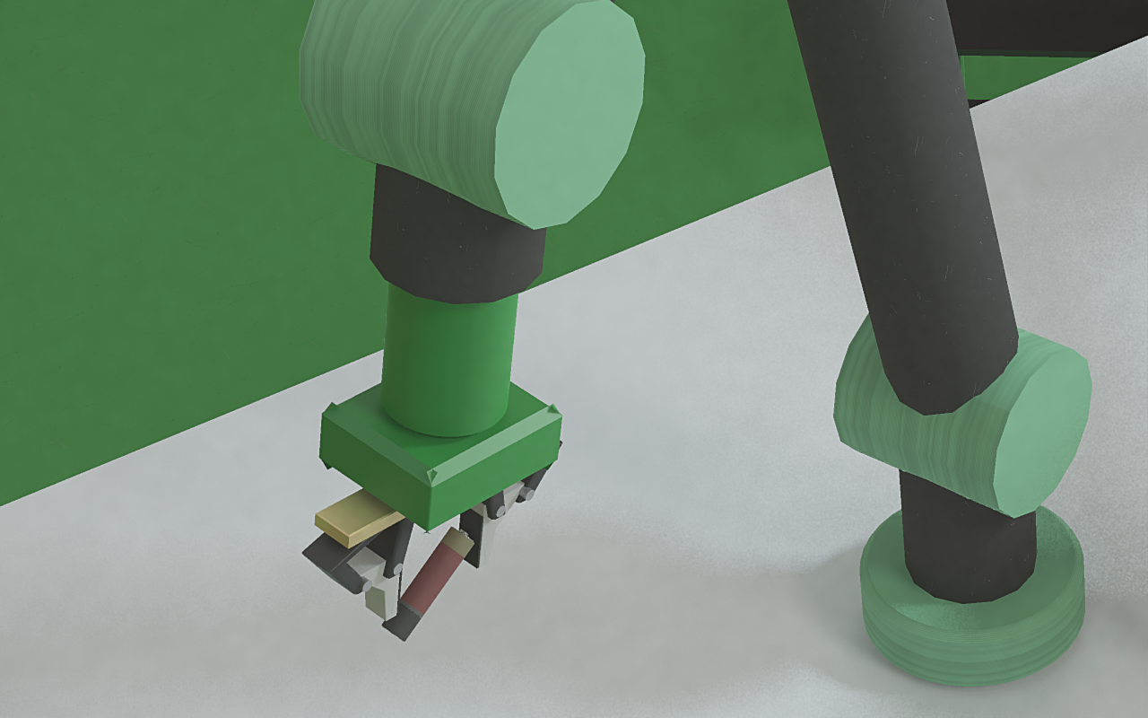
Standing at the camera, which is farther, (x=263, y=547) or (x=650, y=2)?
(x=650, y=2)

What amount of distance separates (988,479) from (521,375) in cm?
35.8

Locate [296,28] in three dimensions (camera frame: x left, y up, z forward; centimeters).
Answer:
(28.5, 33.9, 378.9)

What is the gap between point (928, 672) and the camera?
165.8cm

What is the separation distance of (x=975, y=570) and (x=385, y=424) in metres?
0.45

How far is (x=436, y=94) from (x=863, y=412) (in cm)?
47.8

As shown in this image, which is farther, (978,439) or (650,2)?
(650,2)

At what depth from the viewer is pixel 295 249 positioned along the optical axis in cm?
350.2

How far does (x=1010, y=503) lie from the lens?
5.217 feet

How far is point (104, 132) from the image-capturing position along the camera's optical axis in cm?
368.4

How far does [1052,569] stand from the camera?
1664mm

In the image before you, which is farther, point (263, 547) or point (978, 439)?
point (263, 547)

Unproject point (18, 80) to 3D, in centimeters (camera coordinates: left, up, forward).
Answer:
(56.7, 28.4, 377.1)

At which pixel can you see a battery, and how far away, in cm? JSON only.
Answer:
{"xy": [429, 582], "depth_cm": 132.6}

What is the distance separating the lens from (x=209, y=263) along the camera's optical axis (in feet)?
11.48

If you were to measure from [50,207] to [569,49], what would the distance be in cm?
247.7

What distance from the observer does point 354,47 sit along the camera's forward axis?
1188 millimetres

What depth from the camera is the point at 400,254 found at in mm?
1222
